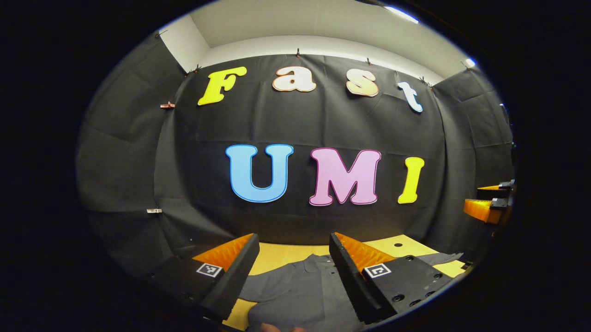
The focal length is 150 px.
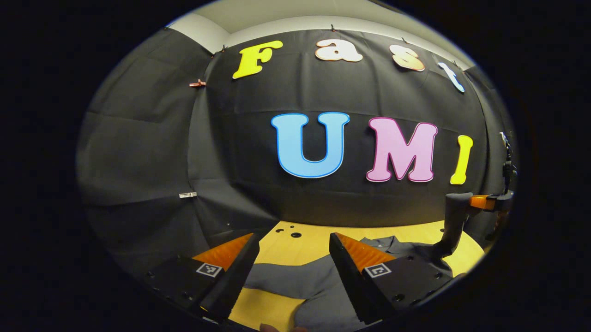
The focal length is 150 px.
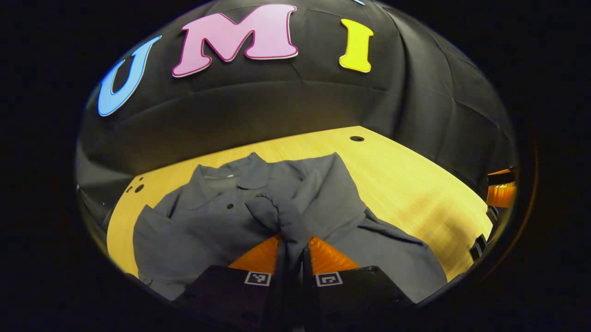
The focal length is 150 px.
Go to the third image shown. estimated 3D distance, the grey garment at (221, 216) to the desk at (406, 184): 41 cm.
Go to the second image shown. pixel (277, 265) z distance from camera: 43 cm.
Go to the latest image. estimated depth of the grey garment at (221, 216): 24 cm.
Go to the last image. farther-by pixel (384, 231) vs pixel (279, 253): 8 cm.
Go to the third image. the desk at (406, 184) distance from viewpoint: 28 cm.
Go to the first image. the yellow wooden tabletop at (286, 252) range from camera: 67 cm.
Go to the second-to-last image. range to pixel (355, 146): 58 cm.
